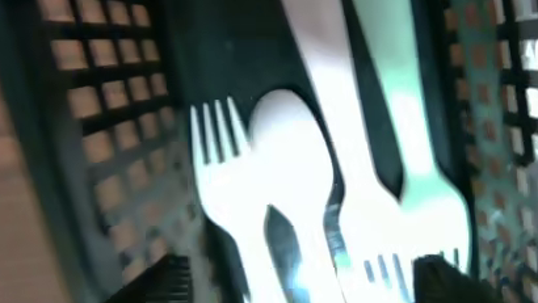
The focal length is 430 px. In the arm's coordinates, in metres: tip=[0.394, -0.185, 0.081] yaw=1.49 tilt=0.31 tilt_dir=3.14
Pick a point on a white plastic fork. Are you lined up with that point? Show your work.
White plastic fork: pixel (230, 190)
Spot straight below the gripper: (297, 178)
Offset right in the picture ≈ -0.028 m
Offset up in the picture ≈ -0.005 m
Picture right, in the arm's axes = (cos(yaw), sin(yaw)) = (cos(1.49), sin(1.49)) = (0.081, 0.997)
Picture up, in the arm's axes = (-sin(yaw), cos(yaw)) = (-0.997, 0.081)
Move = offset right * picture right + offset up * picture up = -0.028 * (0.081, 0.997) + (-0.005) * (-0.997, 0.081) = (0.003, -0.028) m
New position = tip + move = (0.394, -0.185) + (0.003, -0.028) = (0.397, -0.213) m
Distance to move = sqrt(0.003^2 + (-0.028)^2) = 0.028 m
Lined up (within 0.02 m)? 0.028 >= 0.02, so no
